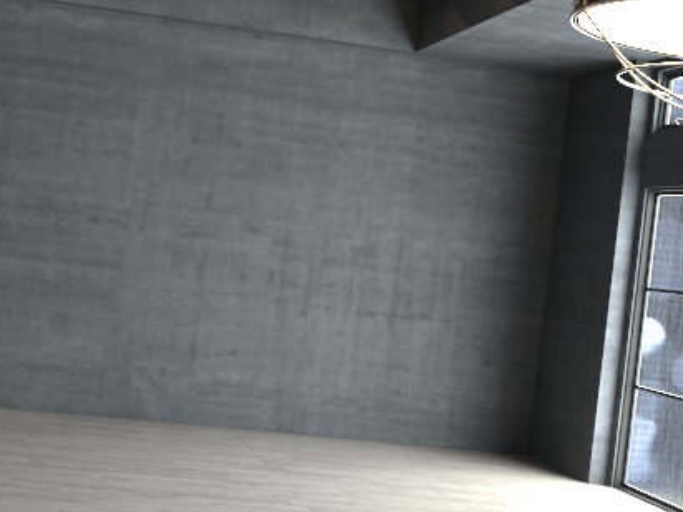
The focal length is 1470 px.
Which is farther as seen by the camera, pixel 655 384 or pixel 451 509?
pixel 655 384

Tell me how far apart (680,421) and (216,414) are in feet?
14.6

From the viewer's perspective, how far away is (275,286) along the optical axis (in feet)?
46.7

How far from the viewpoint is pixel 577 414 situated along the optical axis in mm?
13625

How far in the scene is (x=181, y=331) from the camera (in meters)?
14.1

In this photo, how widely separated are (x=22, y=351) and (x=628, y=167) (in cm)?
583

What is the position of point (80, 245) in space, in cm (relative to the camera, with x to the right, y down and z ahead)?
(-246, -10, 1384)

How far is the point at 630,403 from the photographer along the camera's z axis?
43.0ft

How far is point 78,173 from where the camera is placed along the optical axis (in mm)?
13822

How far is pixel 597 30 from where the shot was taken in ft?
7.59

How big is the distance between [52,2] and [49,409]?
12.5 ft

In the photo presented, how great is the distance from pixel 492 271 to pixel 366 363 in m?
1.56

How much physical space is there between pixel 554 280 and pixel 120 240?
14.0 ft

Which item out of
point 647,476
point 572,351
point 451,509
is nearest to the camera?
point 451,509

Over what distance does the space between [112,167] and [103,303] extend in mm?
1289

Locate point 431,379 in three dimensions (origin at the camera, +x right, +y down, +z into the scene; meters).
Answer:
(0.89, 1.22, 14.57)

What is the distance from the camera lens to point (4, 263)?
13.7m

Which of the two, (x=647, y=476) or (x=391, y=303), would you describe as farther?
(x=391, y=303)

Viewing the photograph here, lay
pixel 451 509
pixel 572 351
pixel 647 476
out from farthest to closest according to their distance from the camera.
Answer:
pixel 572 351
pixel 647 476
pixel 451 509

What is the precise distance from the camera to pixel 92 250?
13857 mm

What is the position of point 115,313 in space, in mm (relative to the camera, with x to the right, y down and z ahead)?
(-2141, 543, 13920)

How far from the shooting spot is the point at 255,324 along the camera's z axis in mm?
14194

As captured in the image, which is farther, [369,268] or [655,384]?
[369,268]
